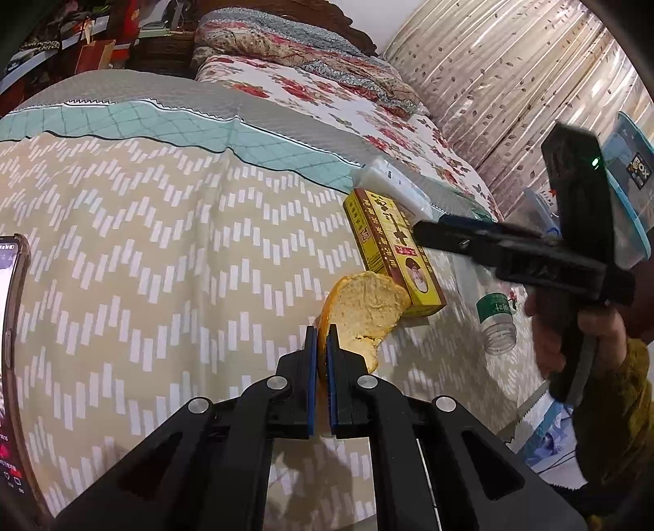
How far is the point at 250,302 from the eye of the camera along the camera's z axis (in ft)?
0.449

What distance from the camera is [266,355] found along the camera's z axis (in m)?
0.125

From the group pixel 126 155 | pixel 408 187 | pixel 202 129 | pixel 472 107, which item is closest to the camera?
pixel 126 155

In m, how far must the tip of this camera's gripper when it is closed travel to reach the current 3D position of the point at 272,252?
0.067

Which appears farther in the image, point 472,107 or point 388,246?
point 472,107

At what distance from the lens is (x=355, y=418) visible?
6.6cm

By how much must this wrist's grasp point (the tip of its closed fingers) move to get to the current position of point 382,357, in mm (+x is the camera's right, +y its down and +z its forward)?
(43, 23, 34)

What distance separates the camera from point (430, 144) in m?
1.186

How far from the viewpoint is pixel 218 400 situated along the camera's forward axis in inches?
3.90

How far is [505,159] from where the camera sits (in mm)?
1070

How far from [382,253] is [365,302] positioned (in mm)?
66

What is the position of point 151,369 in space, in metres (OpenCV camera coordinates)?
(-0.078, 0.043, 0.089)

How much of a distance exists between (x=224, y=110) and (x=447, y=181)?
2.841 ft

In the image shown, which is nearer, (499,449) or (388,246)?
(499,449)

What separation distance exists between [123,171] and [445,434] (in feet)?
0.742

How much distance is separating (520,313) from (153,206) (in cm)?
58.5

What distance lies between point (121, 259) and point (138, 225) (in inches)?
1.03

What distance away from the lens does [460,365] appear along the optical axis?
0.204 metres

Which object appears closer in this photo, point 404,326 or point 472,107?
point 404,326

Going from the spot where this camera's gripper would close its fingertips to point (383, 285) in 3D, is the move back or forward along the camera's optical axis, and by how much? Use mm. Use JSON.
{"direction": "forward", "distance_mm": 21}

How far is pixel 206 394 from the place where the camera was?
0.097 metres

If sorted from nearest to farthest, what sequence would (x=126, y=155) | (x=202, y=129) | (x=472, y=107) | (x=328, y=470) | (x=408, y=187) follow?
(x=328, y=470)
(x=126, y=155)
(x=202, y=129)
(x=408, y=187)
(x=472, y=107)

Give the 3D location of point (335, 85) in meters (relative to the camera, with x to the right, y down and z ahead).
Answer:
(0.077, -0.984, 1.029)

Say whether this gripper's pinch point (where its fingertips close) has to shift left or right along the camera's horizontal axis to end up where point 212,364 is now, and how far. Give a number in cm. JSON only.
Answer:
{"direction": "left", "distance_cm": 5.2}

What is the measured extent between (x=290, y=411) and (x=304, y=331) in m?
0.078

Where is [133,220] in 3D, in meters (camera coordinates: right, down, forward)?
(-0.114, -0.033, 0.118)

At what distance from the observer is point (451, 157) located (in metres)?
1.236
